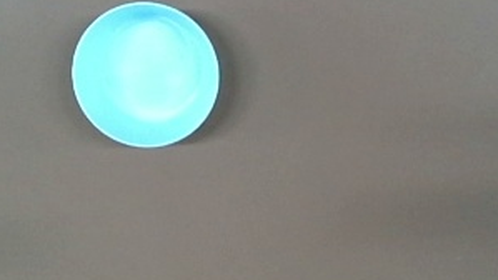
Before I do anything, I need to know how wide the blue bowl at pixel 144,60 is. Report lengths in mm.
121 millimetres
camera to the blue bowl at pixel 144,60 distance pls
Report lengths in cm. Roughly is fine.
56 centimetres
